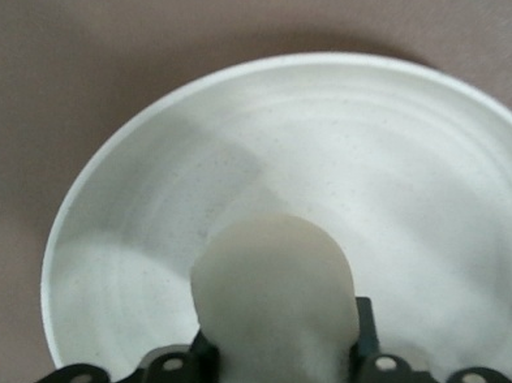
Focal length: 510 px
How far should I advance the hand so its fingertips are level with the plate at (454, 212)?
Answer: about 2.7 cm
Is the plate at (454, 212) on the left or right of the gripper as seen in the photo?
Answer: right
